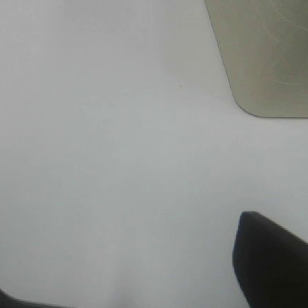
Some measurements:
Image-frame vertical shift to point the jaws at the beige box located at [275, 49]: Up
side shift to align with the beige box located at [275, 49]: Right by 16.6 cm
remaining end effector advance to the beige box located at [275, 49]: 24.9 cm
